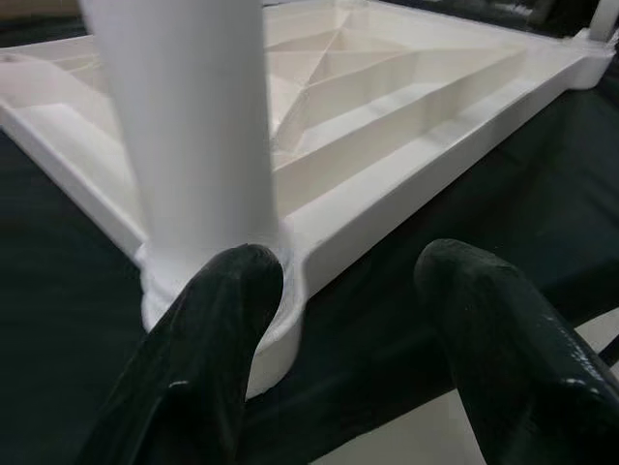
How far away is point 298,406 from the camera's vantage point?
5.97 inches

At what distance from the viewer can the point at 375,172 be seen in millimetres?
241

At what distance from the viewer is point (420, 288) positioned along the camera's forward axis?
9.7cm

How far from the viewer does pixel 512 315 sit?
0.064 metres

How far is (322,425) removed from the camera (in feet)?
0.496

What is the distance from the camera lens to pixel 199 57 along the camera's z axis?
81 millimetres

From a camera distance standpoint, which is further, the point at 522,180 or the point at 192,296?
the point at 522,180

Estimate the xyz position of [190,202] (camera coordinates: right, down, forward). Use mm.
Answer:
(-31, -7, 100)

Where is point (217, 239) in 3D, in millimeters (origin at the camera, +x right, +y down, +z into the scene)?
(-25, 2, 105)

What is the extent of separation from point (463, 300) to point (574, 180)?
26.2cm

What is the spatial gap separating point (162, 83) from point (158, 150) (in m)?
0.016

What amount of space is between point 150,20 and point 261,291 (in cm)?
5.8

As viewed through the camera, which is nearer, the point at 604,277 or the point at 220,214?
the point at 220,214

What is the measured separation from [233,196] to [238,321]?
42mm

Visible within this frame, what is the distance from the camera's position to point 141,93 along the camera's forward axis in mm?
85

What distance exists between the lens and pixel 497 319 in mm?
66

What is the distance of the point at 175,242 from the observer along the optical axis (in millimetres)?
106

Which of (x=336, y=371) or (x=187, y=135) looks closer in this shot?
(x=187, y=135)

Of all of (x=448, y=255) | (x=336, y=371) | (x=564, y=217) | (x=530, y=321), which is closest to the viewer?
(x=530, y=321)

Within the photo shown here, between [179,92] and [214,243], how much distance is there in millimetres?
39

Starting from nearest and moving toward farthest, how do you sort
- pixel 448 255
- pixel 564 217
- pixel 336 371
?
pixel 448 255 → pixel 336 371 → pixel 564 217

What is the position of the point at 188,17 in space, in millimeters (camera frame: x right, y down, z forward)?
(-24, -42, 77)
